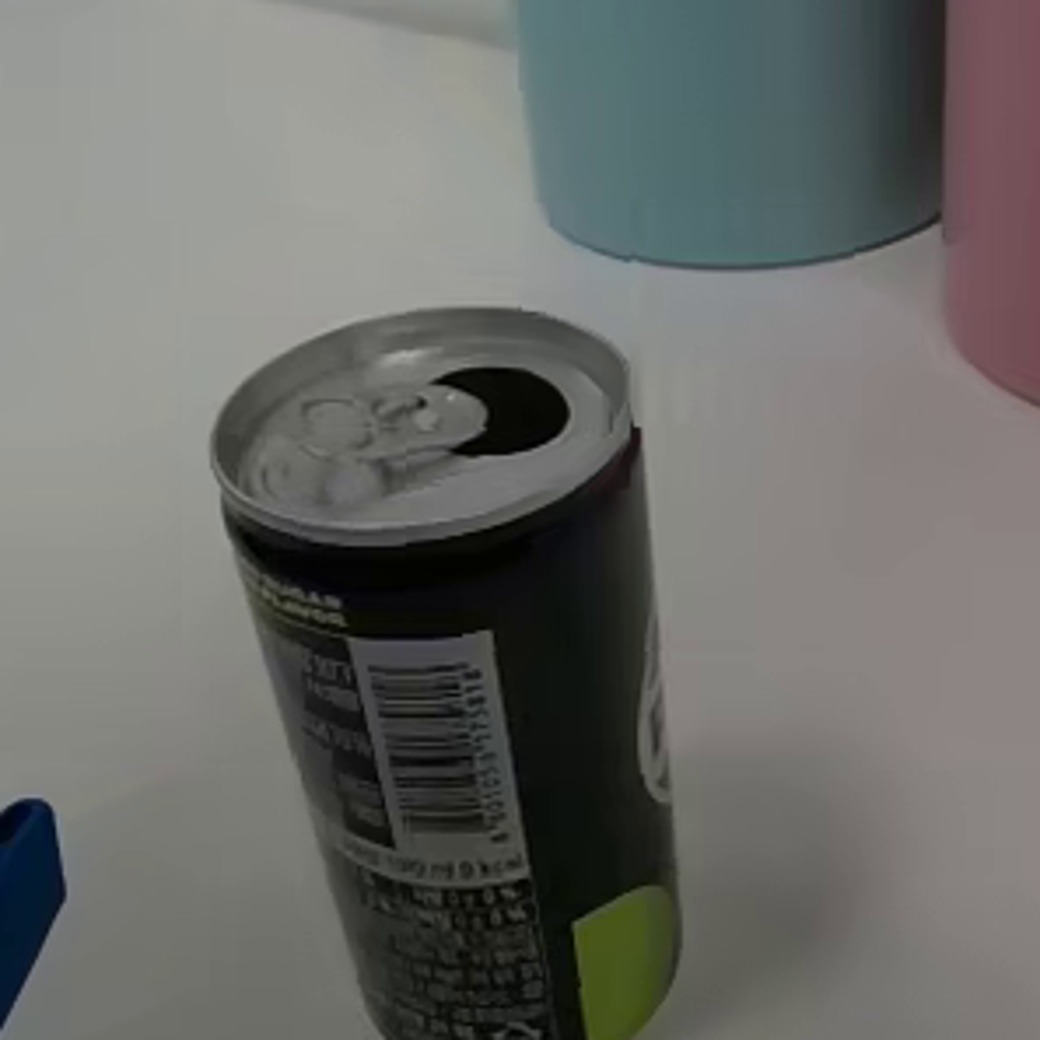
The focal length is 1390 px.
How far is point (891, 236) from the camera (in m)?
0.433
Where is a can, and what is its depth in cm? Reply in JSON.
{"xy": [449, 579], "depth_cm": 15.3}
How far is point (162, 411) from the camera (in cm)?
39.1
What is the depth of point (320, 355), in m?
0.186
